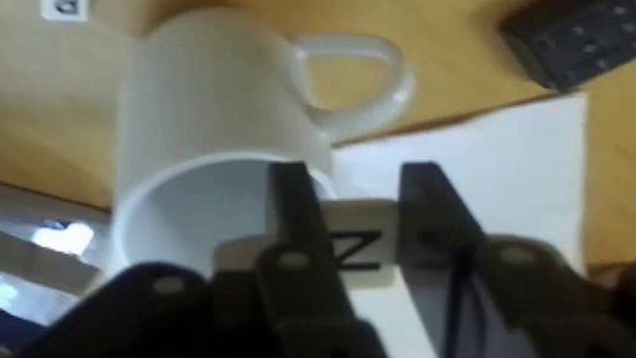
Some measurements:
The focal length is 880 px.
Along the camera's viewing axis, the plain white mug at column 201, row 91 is 31 centimeters out.
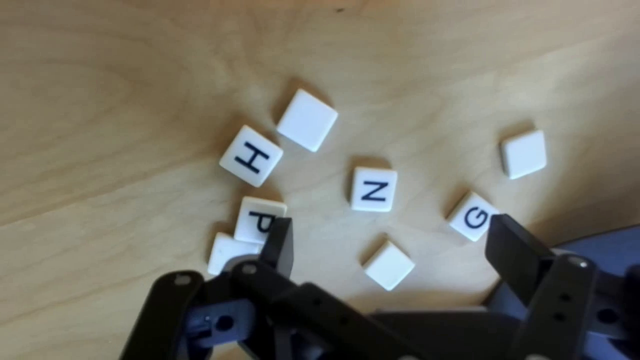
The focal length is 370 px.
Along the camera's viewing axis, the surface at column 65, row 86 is 13 centimeters out.
